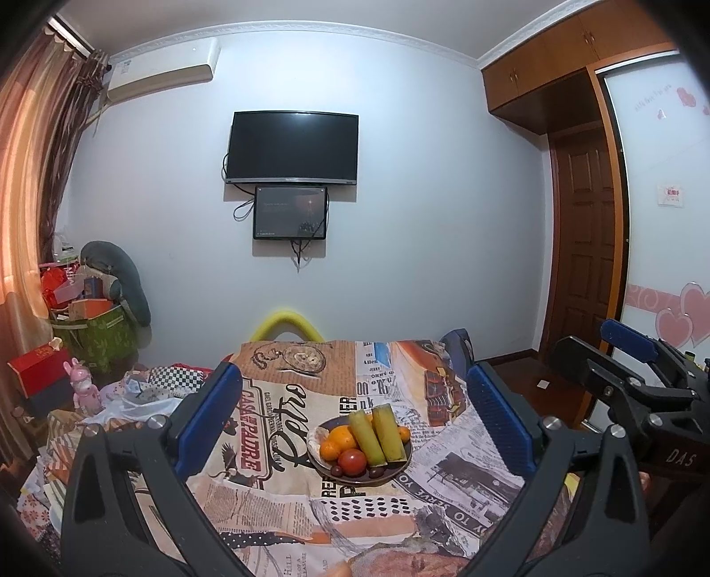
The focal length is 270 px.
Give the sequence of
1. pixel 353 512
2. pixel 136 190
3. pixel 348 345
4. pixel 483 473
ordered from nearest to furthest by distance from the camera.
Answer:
pixel 353 512 → pixel 483 473 → pixel 348 345 → pixel 136 190

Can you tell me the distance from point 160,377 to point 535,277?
2618mm

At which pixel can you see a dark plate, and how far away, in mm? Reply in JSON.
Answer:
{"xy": [397, 468], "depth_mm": 393}

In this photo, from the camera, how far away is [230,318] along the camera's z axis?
1465 mm

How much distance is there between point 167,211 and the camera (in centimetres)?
127.5

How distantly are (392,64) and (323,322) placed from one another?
1820 millimetres

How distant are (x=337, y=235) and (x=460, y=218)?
85.3 centimetres

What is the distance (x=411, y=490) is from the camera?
1.146 feet

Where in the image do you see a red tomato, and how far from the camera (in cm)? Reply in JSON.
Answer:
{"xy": [353, 460], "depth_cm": 38.1}

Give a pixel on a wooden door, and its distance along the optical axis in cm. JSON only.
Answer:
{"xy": [586, 249], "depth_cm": 153.9}

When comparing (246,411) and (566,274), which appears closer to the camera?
(246,411)

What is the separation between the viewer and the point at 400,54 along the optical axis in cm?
141.4

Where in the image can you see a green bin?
[96,333]

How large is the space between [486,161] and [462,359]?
4.647 ft

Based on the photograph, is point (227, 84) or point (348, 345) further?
point (227, 84)

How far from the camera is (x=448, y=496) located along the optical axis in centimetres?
32.7

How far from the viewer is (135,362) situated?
1300 millimetres

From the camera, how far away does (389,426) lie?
42.0cm

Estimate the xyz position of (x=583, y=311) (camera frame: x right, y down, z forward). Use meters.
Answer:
(1.787, 0.201, 1.580)

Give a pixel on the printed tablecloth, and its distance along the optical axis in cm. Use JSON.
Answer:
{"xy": [284, 502], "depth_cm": 31.4}

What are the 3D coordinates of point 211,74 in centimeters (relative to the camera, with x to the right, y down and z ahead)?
(-89.4, -131.7, 113.6)

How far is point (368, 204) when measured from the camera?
1557 millimetres
